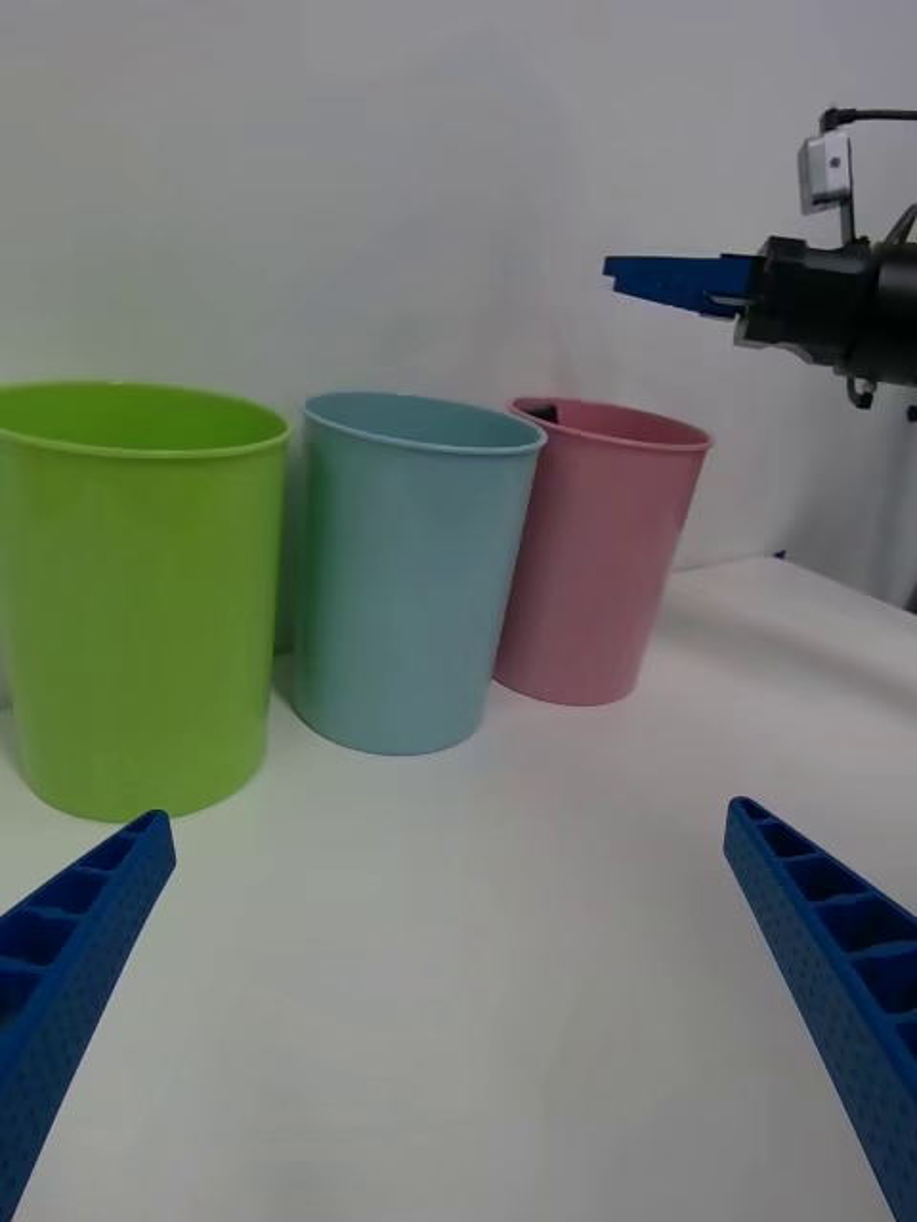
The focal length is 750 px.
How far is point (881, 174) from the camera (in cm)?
86.6
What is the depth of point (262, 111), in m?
0.47
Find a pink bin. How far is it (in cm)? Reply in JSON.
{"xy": [606, 510], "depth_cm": 54.1}
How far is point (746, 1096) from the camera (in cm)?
32.6
